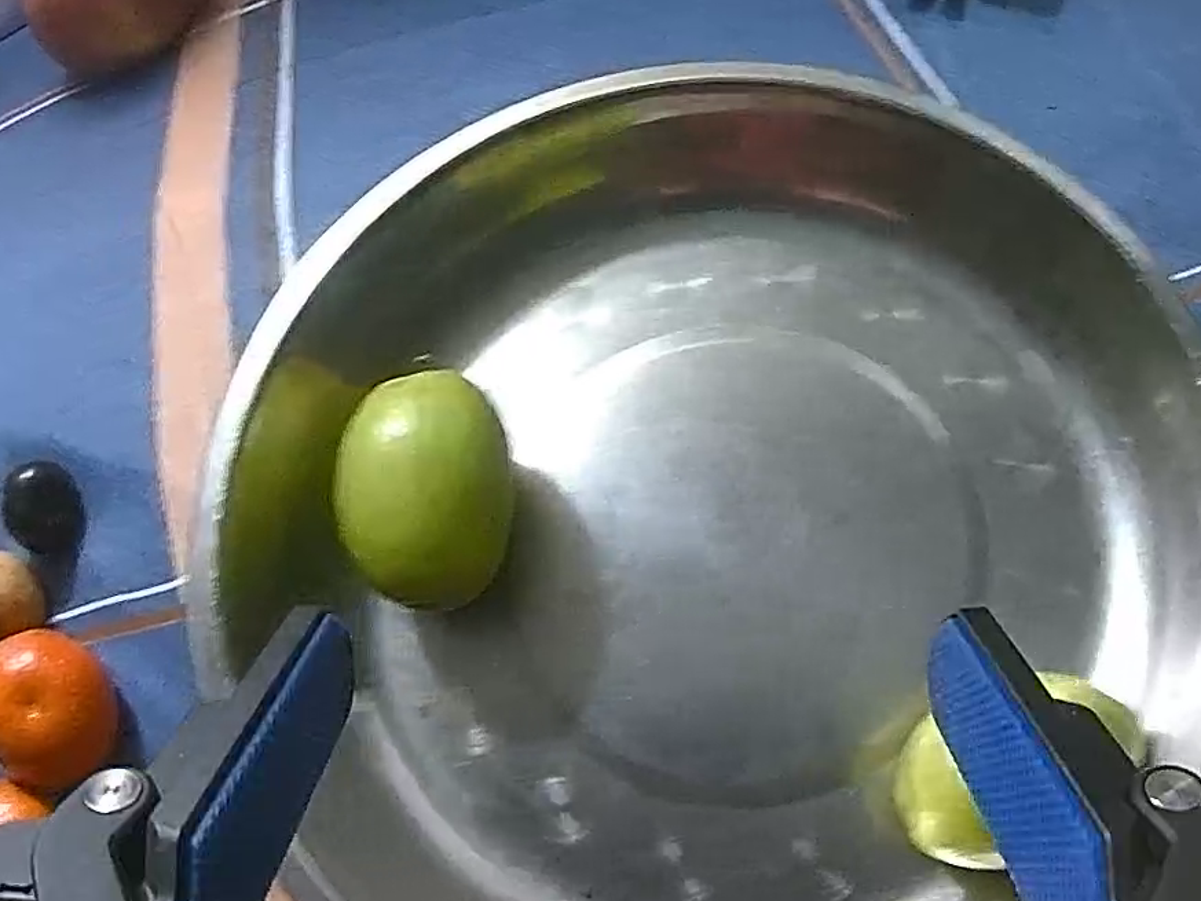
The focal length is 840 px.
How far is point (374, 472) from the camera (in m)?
0.16
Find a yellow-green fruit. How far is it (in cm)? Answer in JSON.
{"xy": [420, 475], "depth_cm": 16.2}
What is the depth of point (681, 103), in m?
0.21
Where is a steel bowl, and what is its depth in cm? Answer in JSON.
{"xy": [826, 369], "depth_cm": 20.5}
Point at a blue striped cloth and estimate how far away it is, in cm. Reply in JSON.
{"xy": [61, 288], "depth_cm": 23.1}
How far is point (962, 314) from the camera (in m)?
0.21
